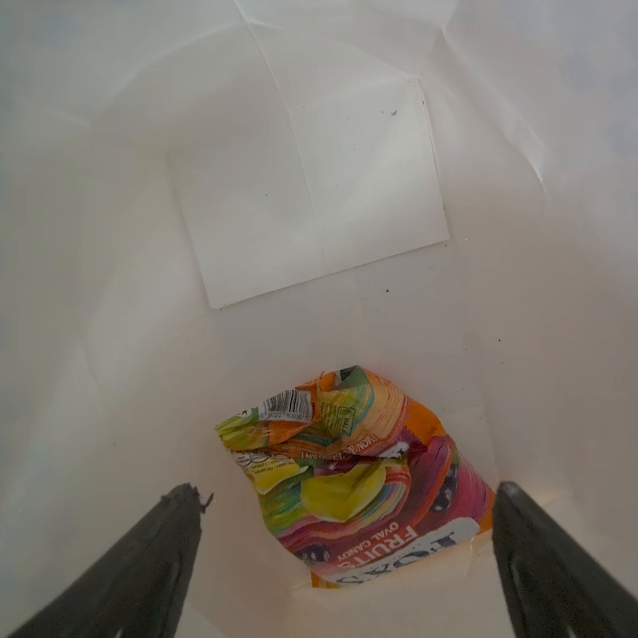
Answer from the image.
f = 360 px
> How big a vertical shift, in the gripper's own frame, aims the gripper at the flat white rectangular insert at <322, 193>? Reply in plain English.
4.9 centimetres up.
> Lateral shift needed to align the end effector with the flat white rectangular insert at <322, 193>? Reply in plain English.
Maybe 1.0 centimetres left.
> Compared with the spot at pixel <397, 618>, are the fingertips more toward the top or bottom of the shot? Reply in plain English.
The fingertips are nearer the top of the shot than the spot at pixel <397, 618>.
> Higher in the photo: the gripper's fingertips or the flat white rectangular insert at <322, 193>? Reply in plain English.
The flat white rectangular insert at <322, 193> is higher in the photo.
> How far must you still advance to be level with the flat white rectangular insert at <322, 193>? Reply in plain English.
Still 15.0 centimetres.
